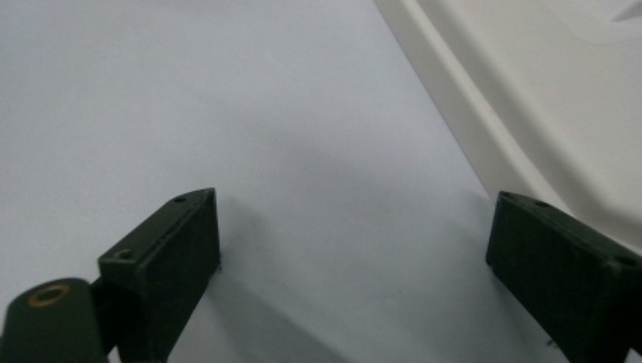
In the actual world, the white lid at column 532, row 91 is how far from the spot at pixel column 468, row 177? I need it in centimetres.

3.3 cm

In the actual world, the spot at pixel column 332, row 321 is how far from the spot at pixel column 597, row 80? I need it in centimetres.

10.7 cm

In the actual world, the spot at pixel column 376, row 124 is how far from the spot at pixel column 494, row 230? I need it in centimetres.

5.7 cm

